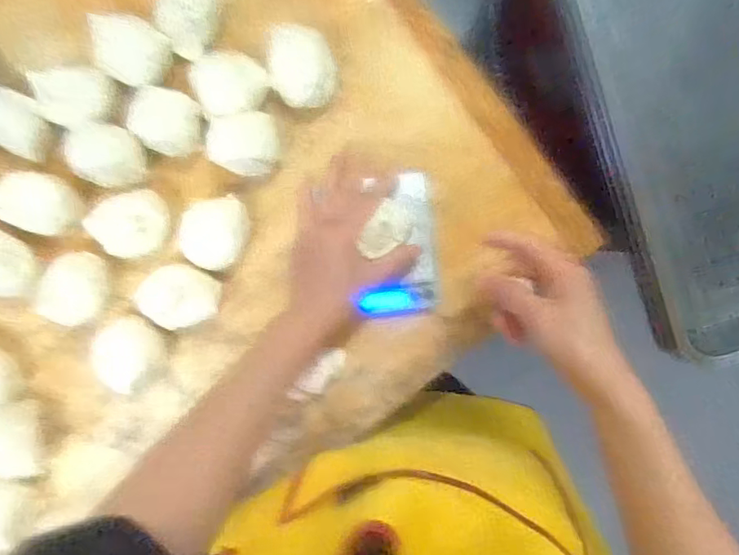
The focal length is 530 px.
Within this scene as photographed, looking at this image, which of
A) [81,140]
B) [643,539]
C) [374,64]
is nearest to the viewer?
[643,539]

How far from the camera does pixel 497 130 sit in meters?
0.50

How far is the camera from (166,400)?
19.35 inches

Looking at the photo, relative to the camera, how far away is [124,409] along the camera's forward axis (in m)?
0.48

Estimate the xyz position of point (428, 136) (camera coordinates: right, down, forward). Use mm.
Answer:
(55, -131, 493)

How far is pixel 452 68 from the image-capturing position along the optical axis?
49.1 cm

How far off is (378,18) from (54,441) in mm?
494

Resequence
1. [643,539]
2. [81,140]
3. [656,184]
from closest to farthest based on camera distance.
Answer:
[643,539]
[81,140]
[656,184]

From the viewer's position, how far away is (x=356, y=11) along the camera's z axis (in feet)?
1.57

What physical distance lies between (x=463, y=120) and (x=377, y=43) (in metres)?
0.11

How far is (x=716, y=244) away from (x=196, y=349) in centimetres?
52.9

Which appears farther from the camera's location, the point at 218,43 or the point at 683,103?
the point at 683,103

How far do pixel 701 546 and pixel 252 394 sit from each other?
299mm

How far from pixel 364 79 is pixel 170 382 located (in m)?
0.33

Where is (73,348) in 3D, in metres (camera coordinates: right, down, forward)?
(-0.273, 0.065, 0.491)

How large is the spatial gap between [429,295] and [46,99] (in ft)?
1.21

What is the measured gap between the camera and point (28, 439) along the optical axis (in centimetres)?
49.1

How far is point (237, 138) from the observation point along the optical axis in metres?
0.46

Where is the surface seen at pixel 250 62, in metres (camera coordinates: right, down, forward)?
(-0.105, -0.190, 0.470)

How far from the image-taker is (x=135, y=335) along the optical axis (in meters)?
0.47

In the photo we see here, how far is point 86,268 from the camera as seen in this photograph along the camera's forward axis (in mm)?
472

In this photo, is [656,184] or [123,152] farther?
[656,184]

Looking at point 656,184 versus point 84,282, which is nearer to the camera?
point 84,282
